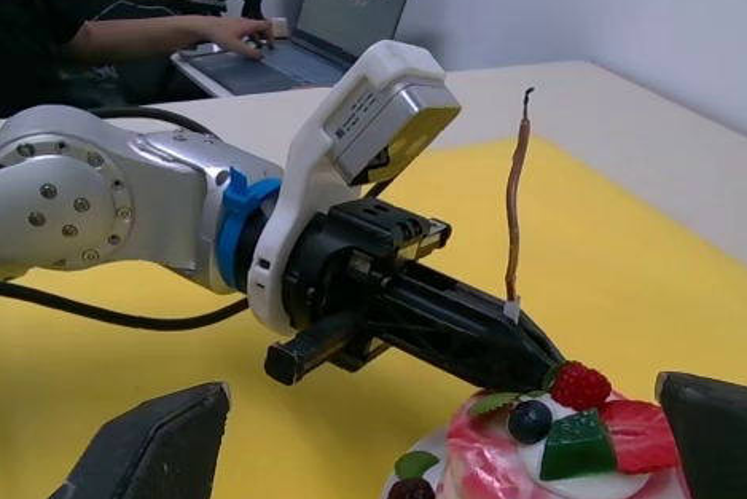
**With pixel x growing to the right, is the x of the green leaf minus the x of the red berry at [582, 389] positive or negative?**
negative

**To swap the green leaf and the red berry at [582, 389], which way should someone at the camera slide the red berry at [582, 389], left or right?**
left

